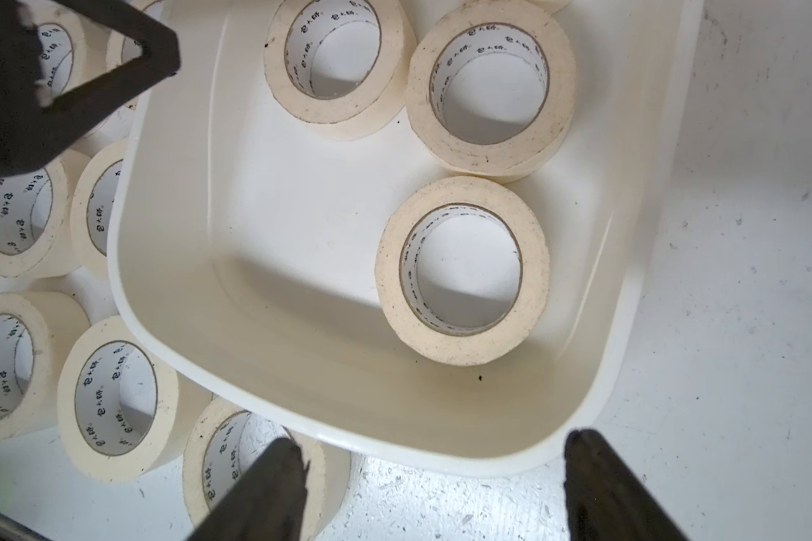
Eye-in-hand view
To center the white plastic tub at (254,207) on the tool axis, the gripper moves 14.4 centimeters left and 6.3 centimeters down.
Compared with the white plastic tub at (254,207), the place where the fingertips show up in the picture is lower.
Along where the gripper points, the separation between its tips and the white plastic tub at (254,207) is 26.3 centimeters.
